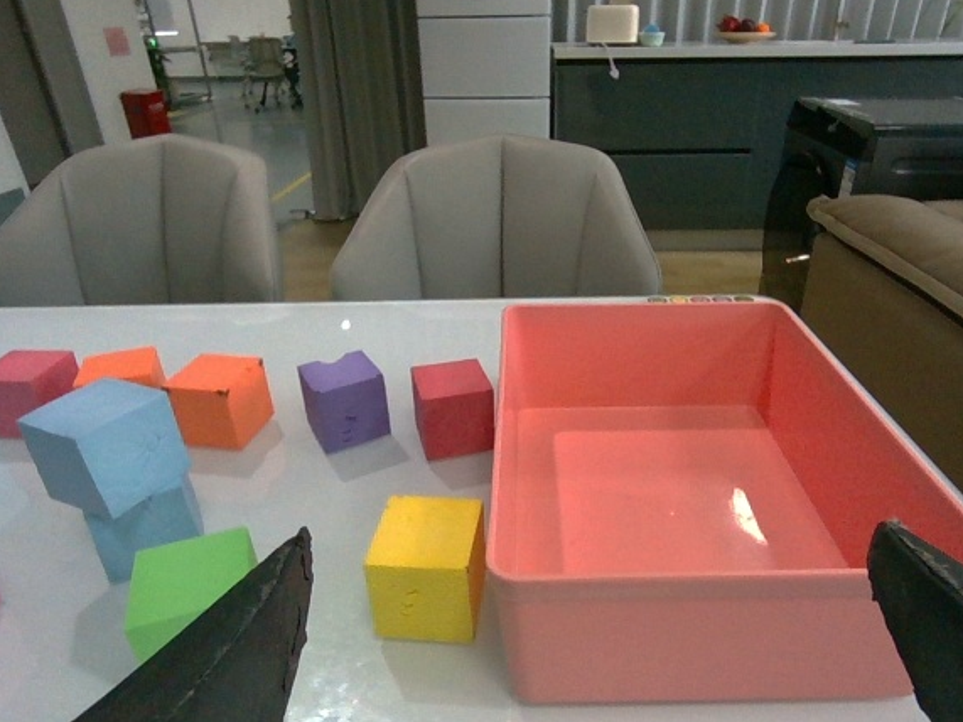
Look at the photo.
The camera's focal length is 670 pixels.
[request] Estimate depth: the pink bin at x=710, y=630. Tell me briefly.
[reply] Around 331 millimeters.
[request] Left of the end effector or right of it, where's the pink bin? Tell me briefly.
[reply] Right, I think.
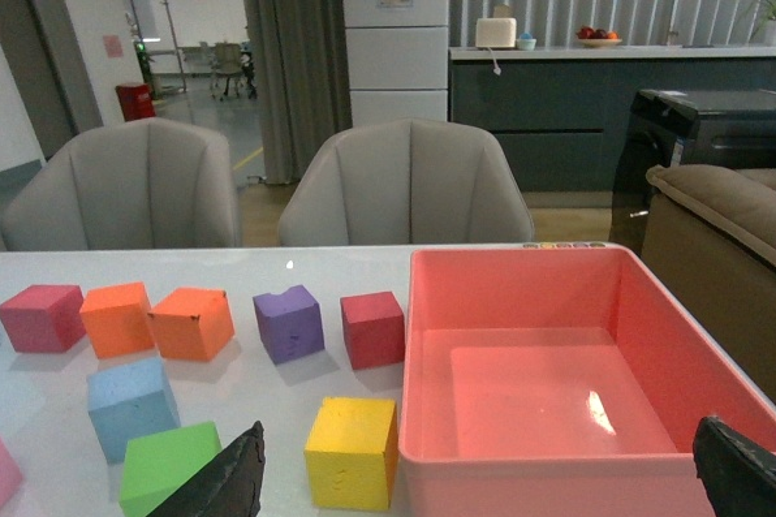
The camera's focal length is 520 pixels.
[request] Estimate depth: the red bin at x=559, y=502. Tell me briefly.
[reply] Around 331 millimeters.
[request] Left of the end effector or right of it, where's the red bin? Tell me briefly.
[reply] Right, I think.
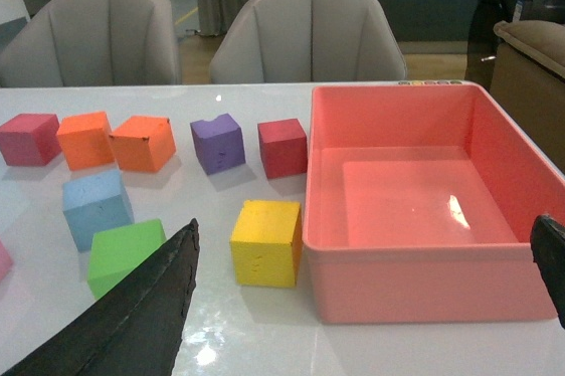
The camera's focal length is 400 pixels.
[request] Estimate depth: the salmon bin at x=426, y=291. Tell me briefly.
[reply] Around 340 millimeters.
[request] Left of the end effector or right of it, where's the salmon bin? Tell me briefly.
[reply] Right, I think.
